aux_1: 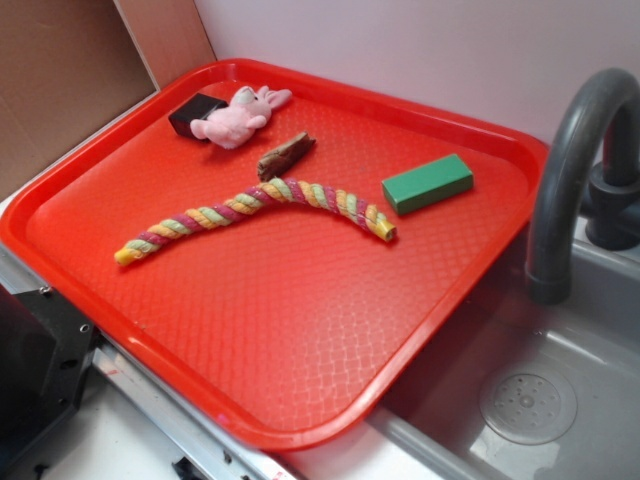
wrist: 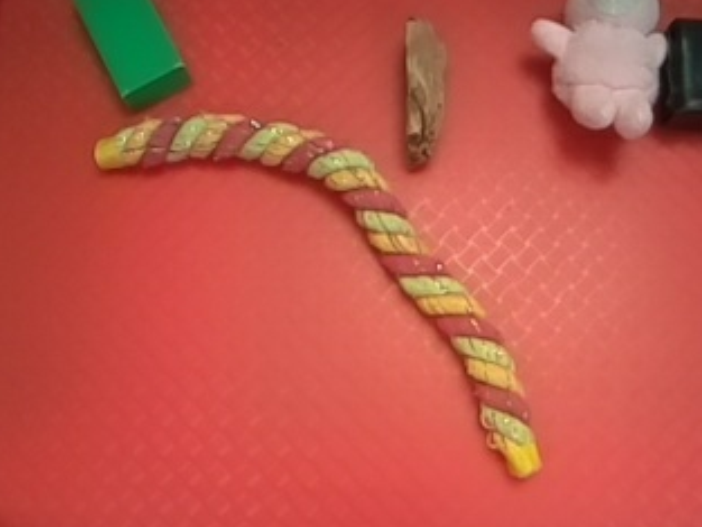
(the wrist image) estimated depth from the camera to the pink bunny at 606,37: 11.3 inches
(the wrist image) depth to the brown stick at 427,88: 11.6 inches
